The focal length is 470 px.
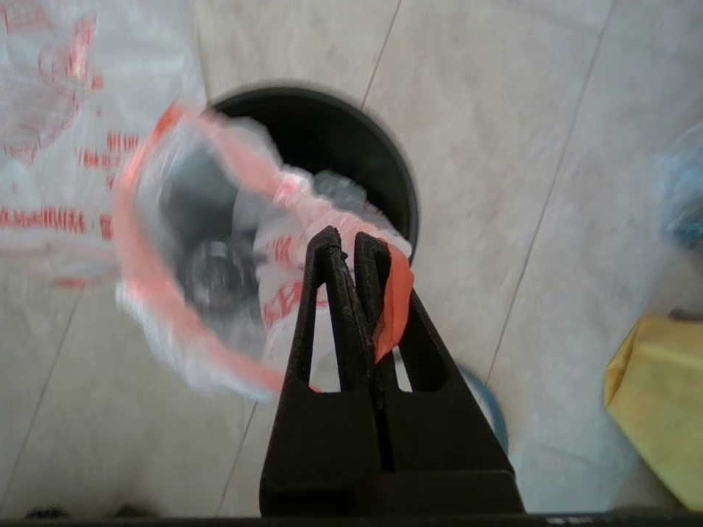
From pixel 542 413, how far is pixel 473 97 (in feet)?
1.51

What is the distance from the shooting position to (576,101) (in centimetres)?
68.9

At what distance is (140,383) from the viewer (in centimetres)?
66.8

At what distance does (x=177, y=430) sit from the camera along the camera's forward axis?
26.28 inches

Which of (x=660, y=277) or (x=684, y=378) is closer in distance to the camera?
(x=684, y=378)

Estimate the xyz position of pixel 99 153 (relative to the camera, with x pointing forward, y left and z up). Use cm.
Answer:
(64.3, 35.9, 15.7)

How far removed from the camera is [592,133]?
0.69 m

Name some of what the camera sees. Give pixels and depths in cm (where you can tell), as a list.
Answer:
- bin (356,147): 46.9 cm
- bag (187,293)

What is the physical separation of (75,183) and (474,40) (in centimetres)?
60.7

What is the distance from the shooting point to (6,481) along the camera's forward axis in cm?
65.0

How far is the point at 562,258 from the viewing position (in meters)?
0.68

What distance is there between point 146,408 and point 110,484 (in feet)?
0.40

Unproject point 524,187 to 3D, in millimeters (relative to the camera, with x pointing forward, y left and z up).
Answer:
(688, -244, 108)

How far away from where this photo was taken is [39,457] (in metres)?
0.66

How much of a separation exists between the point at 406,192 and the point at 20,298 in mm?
607

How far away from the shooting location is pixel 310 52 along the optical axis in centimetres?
67.7
